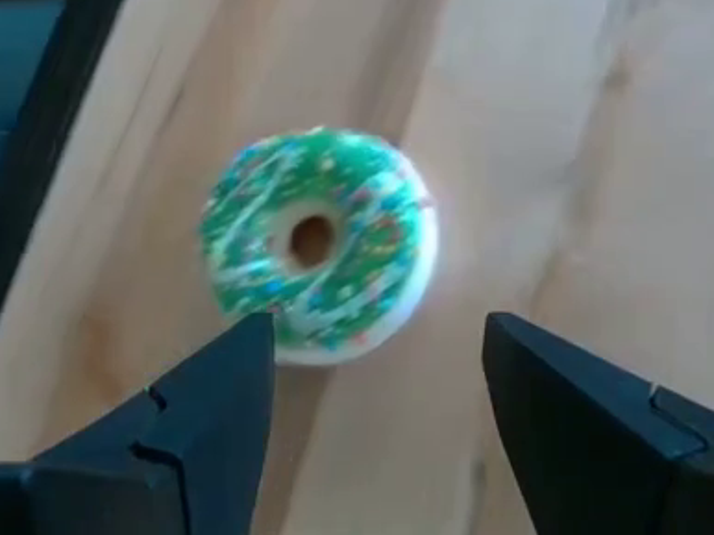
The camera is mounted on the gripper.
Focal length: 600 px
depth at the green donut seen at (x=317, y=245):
0.125 metres
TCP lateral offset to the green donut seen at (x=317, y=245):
left: 0.014 metres
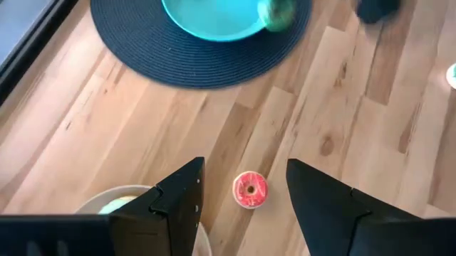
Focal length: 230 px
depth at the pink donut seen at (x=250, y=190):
0.316 metres
